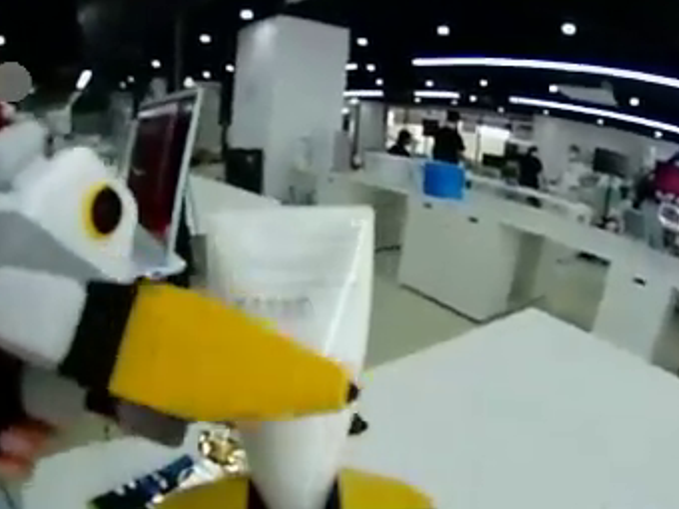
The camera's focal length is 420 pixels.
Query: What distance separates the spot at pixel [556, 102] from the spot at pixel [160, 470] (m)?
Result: 6.76
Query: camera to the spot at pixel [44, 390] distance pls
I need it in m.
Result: 0.12
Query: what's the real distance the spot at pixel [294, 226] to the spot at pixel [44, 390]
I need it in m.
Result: 0.11
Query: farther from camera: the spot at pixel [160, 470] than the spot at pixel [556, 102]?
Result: No.
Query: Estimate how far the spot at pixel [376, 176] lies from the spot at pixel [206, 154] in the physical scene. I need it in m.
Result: 2.70
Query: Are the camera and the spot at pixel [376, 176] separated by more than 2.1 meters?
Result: Yes.
